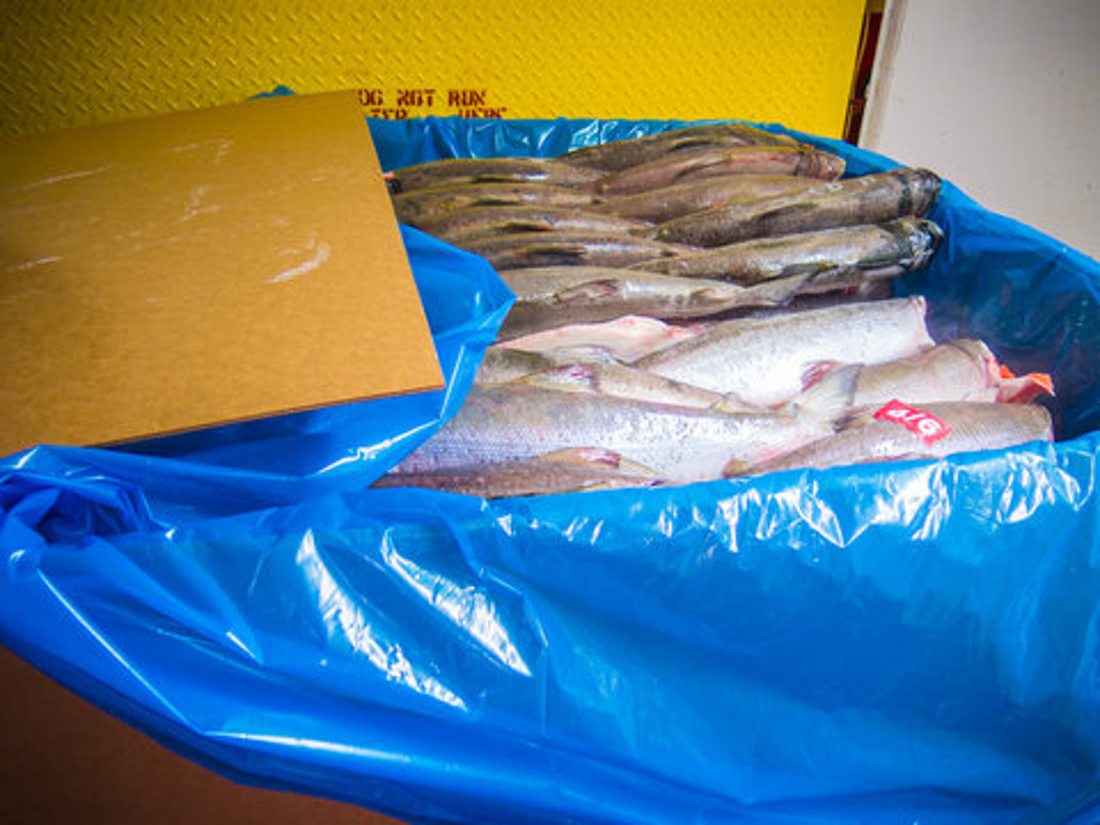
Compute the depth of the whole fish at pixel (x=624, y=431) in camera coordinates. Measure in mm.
1061 mm
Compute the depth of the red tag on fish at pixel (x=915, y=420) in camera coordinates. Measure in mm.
1067 mm
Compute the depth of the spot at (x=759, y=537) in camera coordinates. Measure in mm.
823 mm
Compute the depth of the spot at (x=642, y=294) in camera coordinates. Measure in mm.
1282 mm
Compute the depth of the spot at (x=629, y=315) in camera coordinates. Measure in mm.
1285 mm
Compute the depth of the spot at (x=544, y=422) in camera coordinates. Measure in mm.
1046 mm
